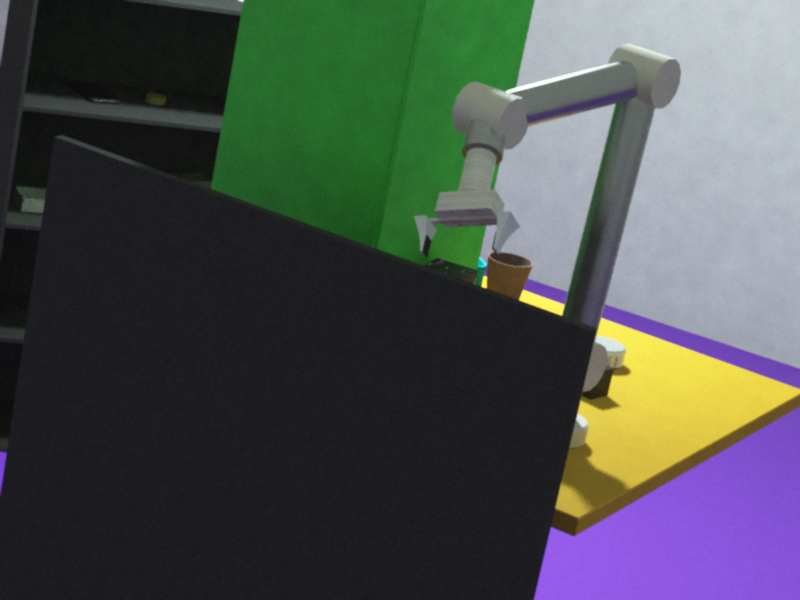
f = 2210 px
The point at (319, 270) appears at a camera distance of 10.5ft.
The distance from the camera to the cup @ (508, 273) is 13.4ft.
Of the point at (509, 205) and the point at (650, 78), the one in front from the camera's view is the point at (650, 78).
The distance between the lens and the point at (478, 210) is 10.2ft.
